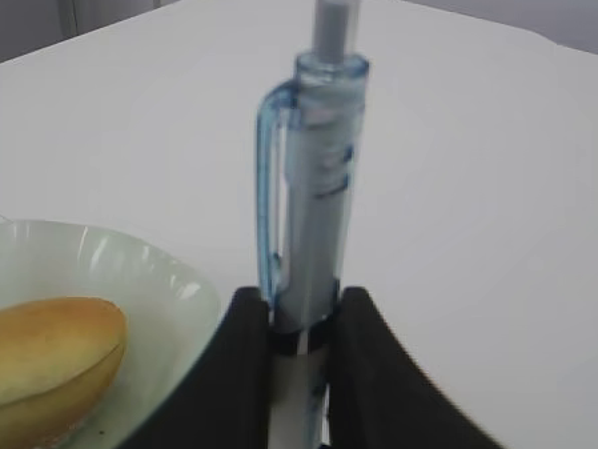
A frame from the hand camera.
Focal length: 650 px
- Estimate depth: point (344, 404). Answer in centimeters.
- 9.8 cm
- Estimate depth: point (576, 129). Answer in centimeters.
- 60.7 cm
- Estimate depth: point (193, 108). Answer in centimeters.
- 61.4 cm
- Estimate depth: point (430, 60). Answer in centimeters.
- 73.2 cm
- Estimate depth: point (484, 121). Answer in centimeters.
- 61.6 cm
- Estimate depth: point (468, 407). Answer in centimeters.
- 35.2 cm
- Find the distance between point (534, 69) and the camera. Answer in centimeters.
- 72.1 cm
